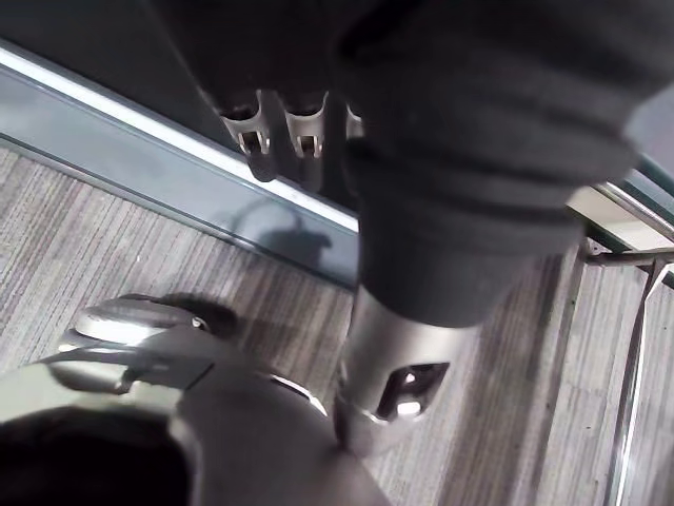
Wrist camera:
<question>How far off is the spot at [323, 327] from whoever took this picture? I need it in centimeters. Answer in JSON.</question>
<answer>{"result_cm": 57.1}</answer>
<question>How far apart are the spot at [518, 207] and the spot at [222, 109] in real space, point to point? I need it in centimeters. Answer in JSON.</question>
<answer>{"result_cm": 11.0}</answer>
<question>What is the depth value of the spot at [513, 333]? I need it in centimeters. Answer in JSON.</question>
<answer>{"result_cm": 70.9}</answer>
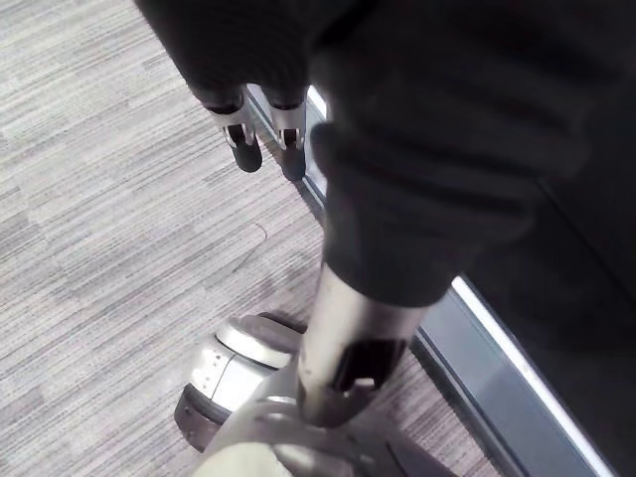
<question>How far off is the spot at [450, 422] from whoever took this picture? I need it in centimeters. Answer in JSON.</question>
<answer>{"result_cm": 52.3}</answer>
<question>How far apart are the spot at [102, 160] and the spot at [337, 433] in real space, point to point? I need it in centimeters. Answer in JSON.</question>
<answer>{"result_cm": 66.1}</answer>
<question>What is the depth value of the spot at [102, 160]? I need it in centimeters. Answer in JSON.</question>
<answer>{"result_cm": 56.0}</answer>
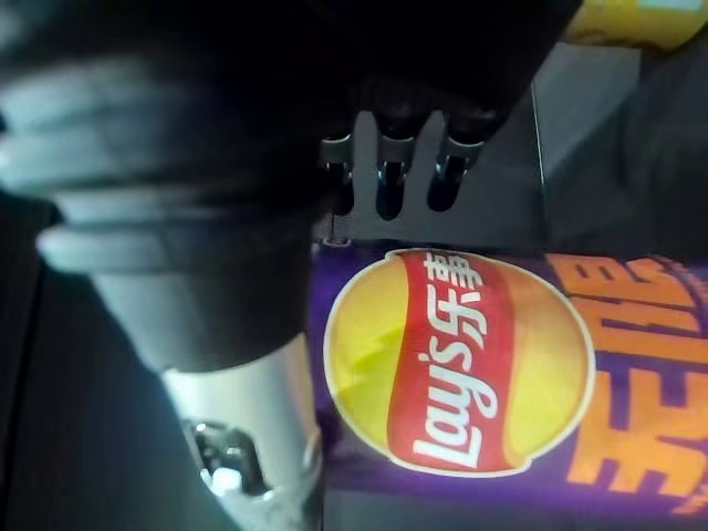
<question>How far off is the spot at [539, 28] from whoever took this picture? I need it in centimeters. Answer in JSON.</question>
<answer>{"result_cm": 6.1}</answer>
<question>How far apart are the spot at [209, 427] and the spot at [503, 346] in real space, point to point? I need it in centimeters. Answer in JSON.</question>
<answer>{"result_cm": 6.5}</answer>
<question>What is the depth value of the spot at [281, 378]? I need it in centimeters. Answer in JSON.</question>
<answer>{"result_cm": 6.2}</answer>
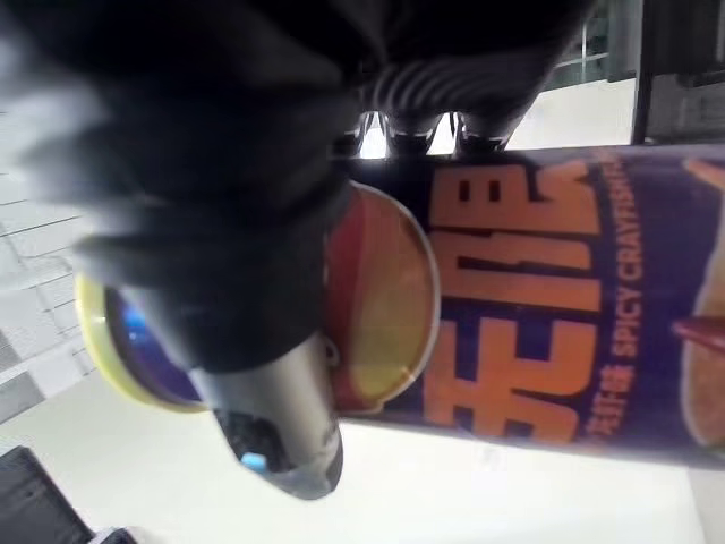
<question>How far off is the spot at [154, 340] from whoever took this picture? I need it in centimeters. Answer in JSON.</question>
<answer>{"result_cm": 8.9}</answer>
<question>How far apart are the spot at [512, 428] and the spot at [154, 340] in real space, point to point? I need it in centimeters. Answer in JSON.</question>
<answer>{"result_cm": 9.2}</answer>
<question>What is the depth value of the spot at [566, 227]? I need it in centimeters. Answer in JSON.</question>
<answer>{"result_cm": 7.9}</answer>
